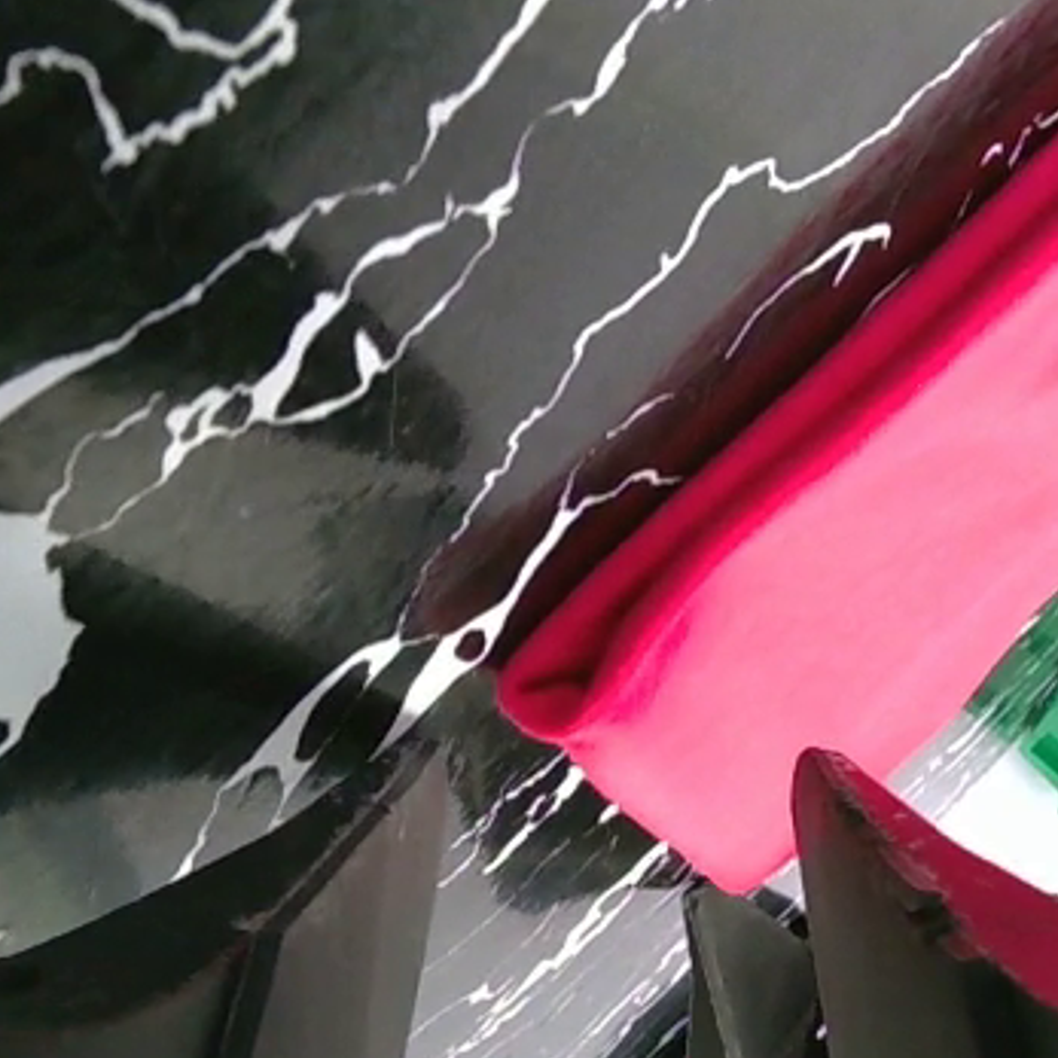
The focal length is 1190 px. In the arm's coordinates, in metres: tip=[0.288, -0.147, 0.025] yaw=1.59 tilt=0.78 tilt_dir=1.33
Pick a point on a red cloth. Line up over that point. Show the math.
Red cloth: at (839, 577)
Where the gripper would land: (564, 737)
Gap right in the image: about 0.056 m
Gap up in the image: about -0.019 m, after correcting for the viewing angle (in raw pixels, the point is above the landing spot)
Image right, in the arm's axes = (cos(yaw), sin(yaw)) = (cos(1.59), sin(1.59)) = (-0.019, 1.000)
Image up, in the arm's axes = (-sin(yaw), cos(yaw)) = (-1.000, -0.019)
Move = gap right * image right + gap up * image up = 0.056 * (-0.019, 1.000) + (-0.019) * (-1.000, -0.019) = (0.018, 0.056) m
Target = tip + move = (0.288, -0.147) + (0.018, 0.056) = (0.306, -0.091) m
Distance to move = sqrt(0.018^2 + 0.056^2) = 0.059 m
Lined up already (within 0.02 m)? 0.059 >= 0.02, so no
